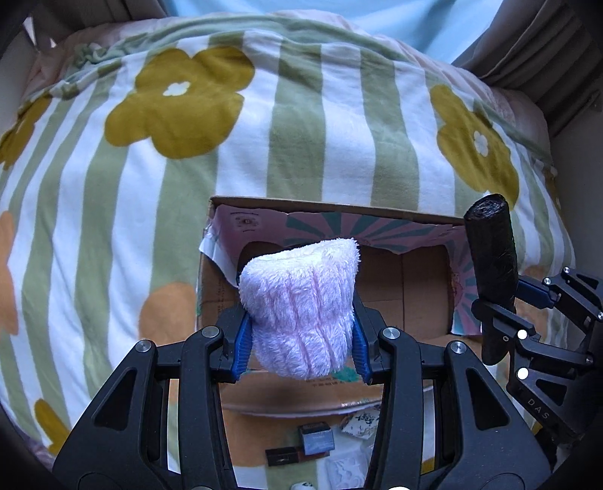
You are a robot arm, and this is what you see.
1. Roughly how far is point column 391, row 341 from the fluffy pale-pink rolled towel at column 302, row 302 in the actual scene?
3.7 cm
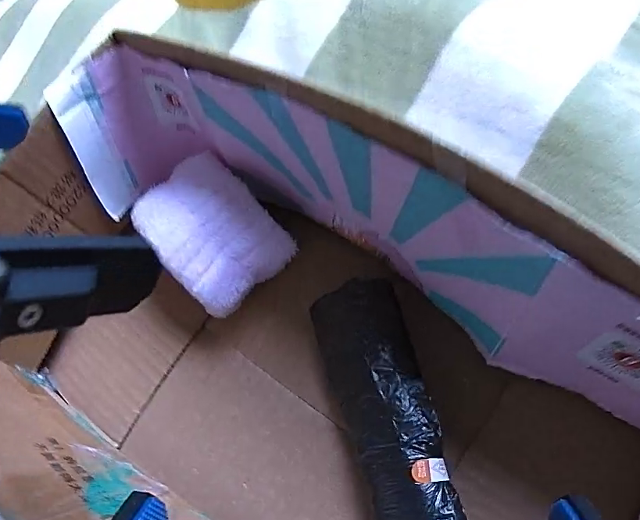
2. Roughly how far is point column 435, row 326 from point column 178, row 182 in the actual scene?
13.8 cm
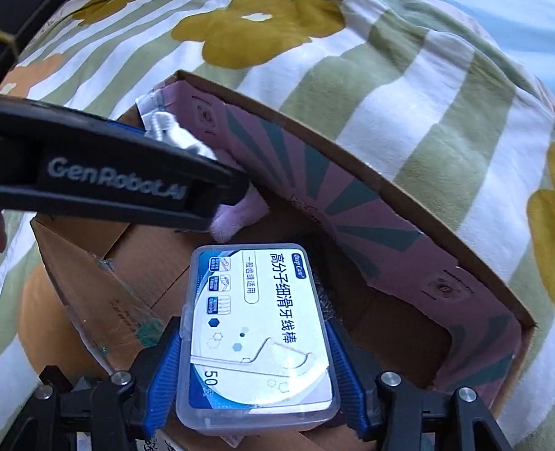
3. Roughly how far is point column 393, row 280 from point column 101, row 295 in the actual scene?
20.3 cm
